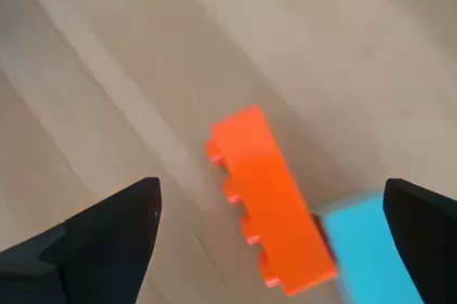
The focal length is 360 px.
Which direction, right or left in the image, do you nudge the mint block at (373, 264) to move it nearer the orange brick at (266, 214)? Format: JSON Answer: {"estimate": "left"}
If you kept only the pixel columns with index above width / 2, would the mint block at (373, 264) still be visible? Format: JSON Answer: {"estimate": "yes"}
